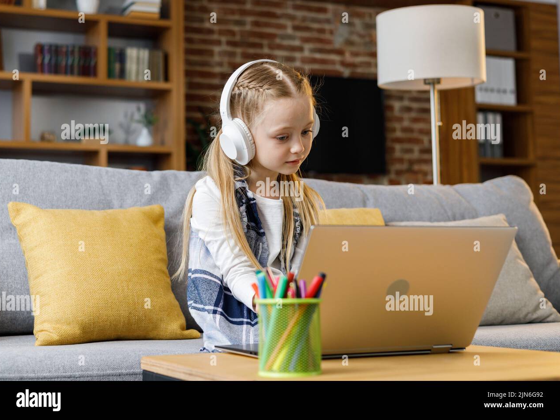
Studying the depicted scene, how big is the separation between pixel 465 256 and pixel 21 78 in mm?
3357

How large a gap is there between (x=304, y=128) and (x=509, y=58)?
4.18m

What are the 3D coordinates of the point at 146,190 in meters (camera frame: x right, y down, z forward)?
(-0.38, -0.06, 1.99)

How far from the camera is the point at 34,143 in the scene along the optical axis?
3798 millimetres

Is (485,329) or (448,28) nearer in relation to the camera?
(485,329)

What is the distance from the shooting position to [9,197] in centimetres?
183

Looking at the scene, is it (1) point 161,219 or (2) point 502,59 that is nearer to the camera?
(1) point 161,219

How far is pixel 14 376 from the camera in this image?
1.38 m

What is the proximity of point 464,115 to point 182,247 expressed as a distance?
137 inches

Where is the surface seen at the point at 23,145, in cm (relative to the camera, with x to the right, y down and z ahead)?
(-138, -35, 377)

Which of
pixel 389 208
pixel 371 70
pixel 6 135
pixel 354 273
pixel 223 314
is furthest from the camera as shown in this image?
pixel 371 70

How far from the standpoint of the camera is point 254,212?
4.71 ft

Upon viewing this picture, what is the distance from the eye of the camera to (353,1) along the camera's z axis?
495 centimetres

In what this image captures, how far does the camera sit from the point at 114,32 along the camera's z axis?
423cm

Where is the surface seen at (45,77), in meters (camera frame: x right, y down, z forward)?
(-1.30, -0.73, 3.87)

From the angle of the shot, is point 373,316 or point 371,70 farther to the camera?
point 371,70

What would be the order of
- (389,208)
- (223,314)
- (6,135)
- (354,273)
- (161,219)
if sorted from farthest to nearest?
(6,135) > (389,208) > (161,219) > (223,314) > (354,273)

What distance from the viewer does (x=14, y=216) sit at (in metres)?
1.75

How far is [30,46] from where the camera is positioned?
13.5 ft

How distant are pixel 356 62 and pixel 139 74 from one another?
5.43 ft

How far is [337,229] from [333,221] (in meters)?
1.16

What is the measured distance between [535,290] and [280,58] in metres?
2.98

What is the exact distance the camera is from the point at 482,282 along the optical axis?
3.46ft
